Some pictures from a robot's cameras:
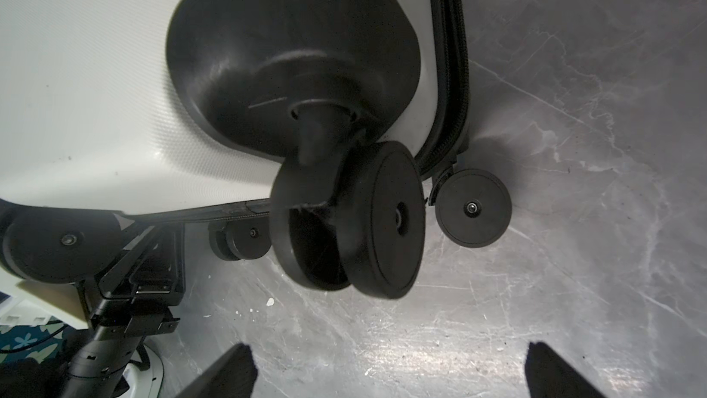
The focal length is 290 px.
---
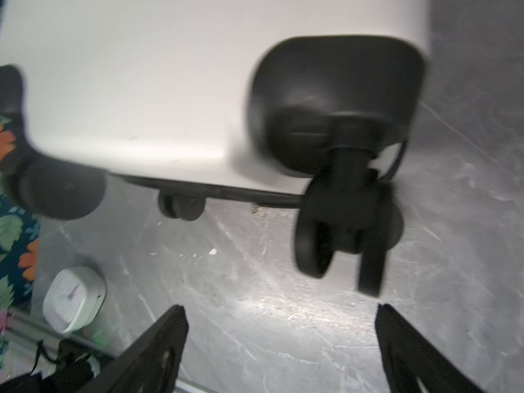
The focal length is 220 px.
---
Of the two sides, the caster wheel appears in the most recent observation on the left.
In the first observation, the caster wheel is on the right.
